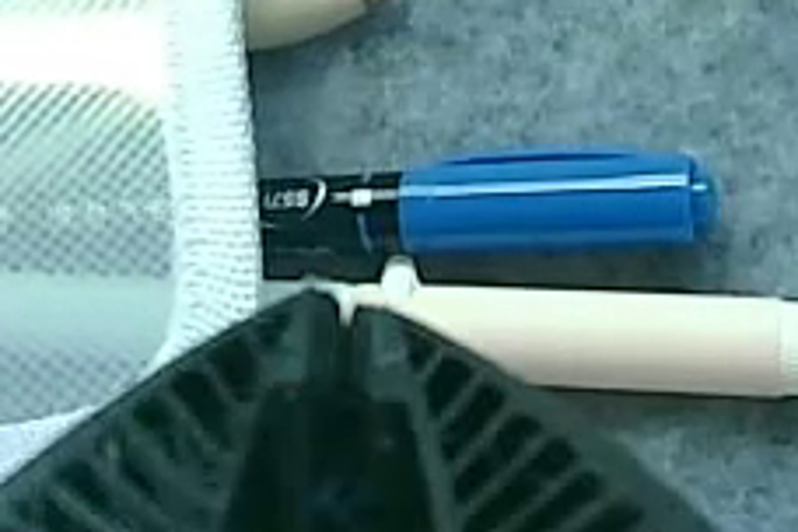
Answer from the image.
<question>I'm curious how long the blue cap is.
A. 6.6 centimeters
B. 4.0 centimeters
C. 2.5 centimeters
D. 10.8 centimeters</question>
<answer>B. 4.0 centimeters</answer>
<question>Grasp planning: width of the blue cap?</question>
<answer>1.3 centimeters</answer>
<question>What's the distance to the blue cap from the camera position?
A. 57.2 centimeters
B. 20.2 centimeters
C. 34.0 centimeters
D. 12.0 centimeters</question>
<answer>B. 20.2 centimeters</answer>
